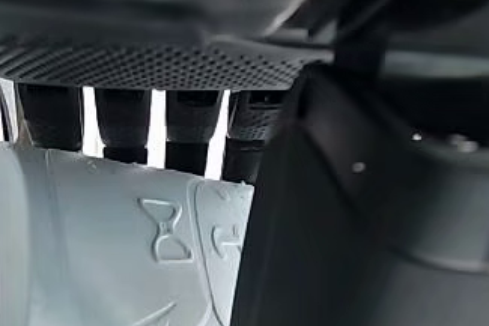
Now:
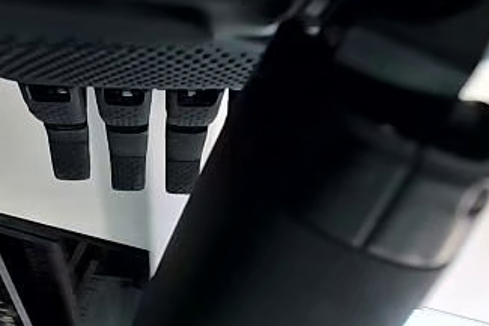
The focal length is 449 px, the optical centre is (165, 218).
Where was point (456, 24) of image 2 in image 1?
on the gripper
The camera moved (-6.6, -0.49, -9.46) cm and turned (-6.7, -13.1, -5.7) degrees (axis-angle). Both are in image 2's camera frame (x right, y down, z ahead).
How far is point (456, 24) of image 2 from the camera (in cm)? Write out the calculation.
Same point in image 1: it moves with the camera, so can't triangulate
Depth ≈ 4.6 cm
